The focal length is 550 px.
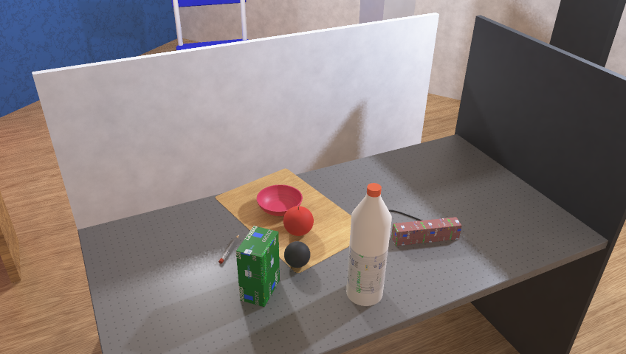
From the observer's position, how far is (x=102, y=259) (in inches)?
55.29

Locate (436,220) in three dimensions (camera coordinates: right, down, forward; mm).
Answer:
(335, 119, 1480)

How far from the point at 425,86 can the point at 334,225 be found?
833 mm

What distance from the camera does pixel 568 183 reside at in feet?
5.17

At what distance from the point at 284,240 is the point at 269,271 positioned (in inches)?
8.63

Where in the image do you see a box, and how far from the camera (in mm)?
[426,231], 1454 mm

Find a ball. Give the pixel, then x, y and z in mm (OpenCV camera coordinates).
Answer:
(297, 254), at (-39, 192, 1347)

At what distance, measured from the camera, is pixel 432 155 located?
1861mm

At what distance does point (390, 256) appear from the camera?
4.697 feet

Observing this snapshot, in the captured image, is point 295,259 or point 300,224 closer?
point 295,259

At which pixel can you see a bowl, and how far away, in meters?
(278,199), 1.622 meters

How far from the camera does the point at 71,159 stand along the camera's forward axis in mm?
1626

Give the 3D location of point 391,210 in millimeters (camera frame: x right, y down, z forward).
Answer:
(229, 98, 1590)

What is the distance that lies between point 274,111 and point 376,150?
1.650 ft

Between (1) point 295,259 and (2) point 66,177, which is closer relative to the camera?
(1) point 295,259

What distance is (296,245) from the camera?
1.36m

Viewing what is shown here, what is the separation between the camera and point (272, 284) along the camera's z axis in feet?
4.26

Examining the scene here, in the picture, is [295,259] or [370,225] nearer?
[370,225]

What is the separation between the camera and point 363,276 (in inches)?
48.64

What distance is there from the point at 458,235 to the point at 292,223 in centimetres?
45.3
